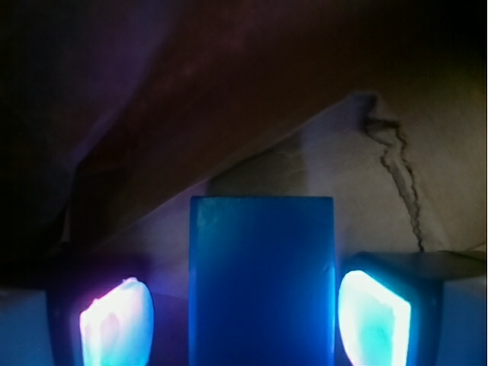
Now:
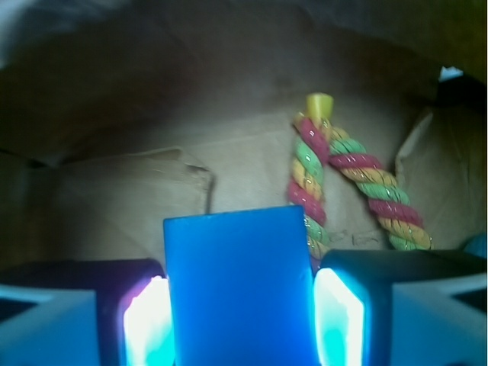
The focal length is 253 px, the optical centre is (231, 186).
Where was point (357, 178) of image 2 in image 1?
out of view
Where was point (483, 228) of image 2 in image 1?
out of view
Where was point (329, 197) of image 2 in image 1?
out of view
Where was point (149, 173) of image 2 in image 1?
[268, 154]
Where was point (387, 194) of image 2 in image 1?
out of view
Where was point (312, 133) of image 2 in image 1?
out of view
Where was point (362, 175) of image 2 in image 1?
out of view
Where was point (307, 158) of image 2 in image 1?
out of view
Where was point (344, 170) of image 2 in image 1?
out of view
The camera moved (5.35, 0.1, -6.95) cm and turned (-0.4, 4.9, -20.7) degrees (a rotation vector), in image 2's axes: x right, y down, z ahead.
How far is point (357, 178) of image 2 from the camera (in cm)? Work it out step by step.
Same point in image 1: out of view, so can't triangulate
Estimated depth ~ 12.9 cm
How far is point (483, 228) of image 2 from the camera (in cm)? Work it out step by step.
Same point in image 1: out of view, so can't triangulate
Estimated depth ~ 12.9 cm
